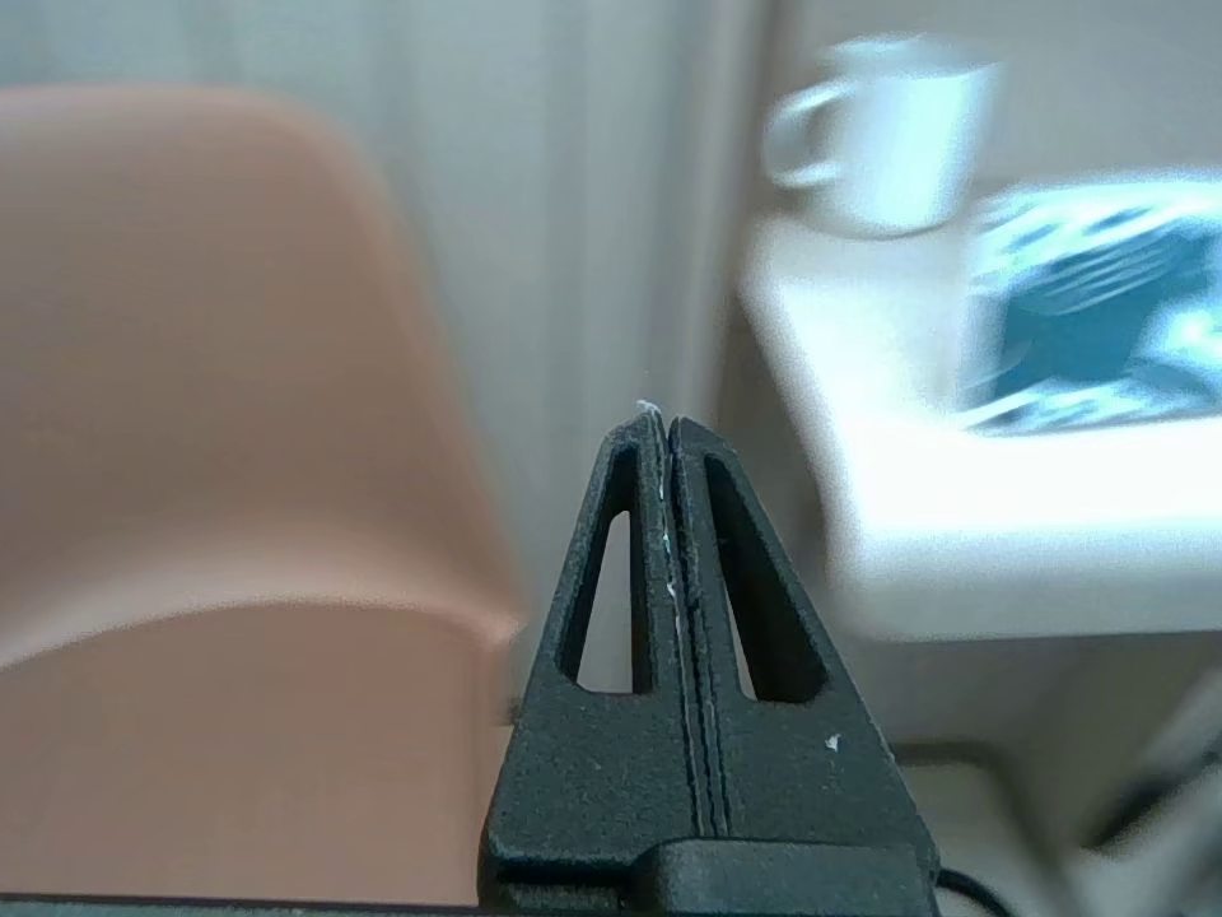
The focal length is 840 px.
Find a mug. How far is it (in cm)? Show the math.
Position in the image: (910, 91)
Edge pixels: (780, 102), (973, 158)
Size in the image = √((973 − 780)² + (158 − 102)²) = 201 px
Real size ≈ 11.9 cm
Distance from the camera = focal length × real size / size in the image = 840 × 11.9 / 201 = 49.7 cm
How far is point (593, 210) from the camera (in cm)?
68.0
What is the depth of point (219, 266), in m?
0.613
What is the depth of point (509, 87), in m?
0.622
